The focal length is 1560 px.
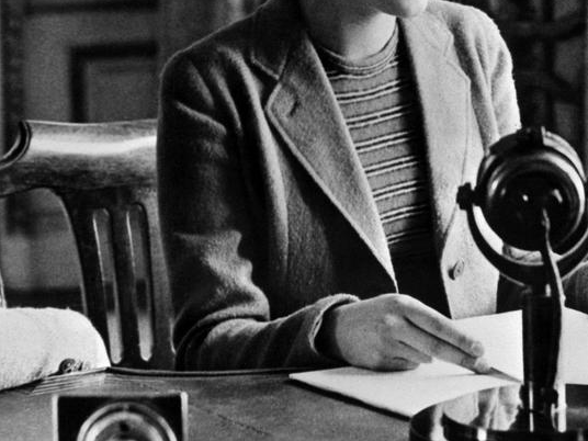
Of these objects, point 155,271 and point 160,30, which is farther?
point 160,30

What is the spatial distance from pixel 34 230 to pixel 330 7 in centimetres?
293

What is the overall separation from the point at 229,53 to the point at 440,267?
395 mm

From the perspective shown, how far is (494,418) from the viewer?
50.2 inches

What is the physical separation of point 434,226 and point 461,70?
0.25 metres

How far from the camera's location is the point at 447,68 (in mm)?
2182

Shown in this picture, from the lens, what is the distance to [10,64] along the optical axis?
15.8ft

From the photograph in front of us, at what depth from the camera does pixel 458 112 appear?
2164mm

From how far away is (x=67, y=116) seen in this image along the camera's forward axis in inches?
192

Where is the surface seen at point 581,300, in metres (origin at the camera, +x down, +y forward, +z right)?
(0.09, 1.84, 0.34)

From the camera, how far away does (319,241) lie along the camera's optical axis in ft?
6.56

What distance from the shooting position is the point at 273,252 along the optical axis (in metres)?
1.98

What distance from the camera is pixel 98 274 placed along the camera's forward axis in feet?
7.13

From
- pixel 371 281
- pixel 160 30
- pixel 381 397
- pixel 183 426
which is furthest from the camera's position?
pixel 160 30

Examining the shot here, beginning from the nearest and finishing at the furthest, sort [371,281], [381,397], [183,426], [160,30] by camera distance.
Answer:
[183,426], [381,397], [371,281], [160,30]

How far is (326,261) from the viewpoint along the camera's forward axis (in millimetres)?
1995

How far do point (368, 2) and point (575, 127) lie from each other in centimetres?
158

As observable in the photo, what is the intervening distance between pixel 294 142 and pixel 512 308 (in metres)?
0.42

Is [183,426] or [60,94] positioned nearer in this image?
[183,426]

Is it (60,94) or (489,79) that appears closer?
(489,79)

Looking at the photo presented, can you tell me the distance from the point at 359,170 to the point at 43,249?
3041 mm

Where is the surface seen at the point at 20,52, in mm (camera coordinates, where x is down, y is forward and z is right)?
(-520, 4831, -845)

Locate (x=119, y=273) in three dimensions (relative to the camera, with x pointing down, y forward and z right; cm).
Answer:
(7, 217, -24)
